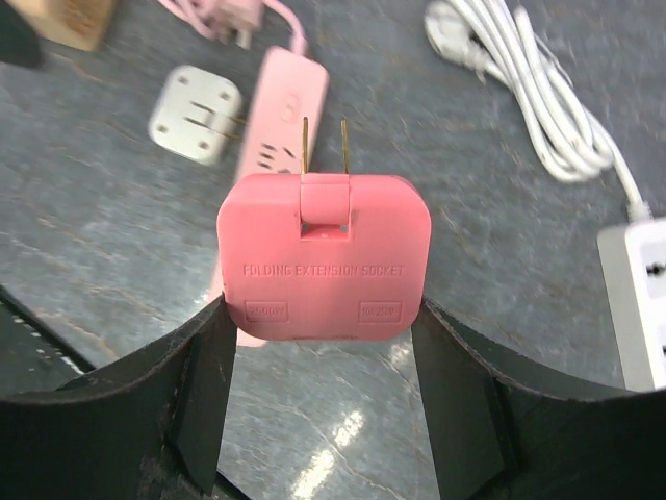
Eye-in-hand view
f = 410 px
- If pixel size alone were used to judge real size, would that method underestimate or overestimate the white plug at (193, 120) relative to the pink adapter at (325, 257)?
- Underestimate
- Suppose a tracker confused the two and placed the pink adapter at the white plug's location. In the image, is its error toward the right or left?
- Left
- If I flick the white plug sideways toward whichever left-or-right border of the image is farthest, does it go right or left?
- Right
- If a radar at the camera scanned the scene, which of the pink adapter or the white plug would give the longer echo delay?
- The white plug
